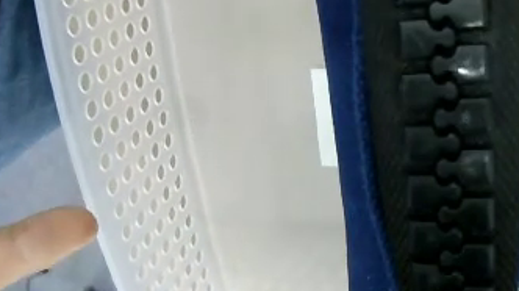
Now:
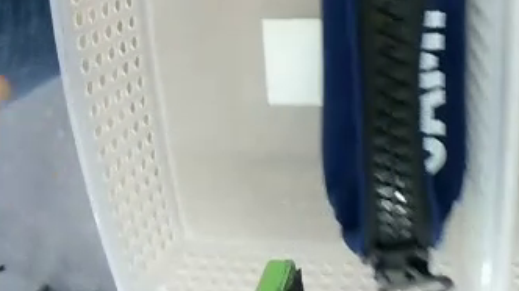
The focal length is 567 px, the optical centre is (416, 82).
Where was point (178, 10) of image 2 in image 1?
[209, 57]
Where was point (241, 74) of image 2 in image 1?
[287, 131]
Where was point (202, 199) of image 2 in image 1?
[246, 264]
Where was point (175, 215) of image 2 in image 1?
[217, 280]
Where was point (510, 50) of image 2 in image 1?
out of view
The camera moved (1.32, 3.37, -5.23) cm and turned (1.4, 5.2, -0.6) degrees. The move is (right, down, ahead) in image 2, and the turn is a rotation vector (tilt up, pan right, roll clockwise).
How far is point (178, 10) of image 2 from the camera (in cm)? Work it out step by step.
Same point in image 1: (209, 57)
Lens distortion: too large to triangulate
Depth by eye ~ 29.8 cm
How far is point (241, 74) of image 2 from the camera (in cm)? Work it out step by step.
Same point in image 1: (287, 131)
Lens distortion: too large to triangulate
Depth by eye ~ 31.2 cm
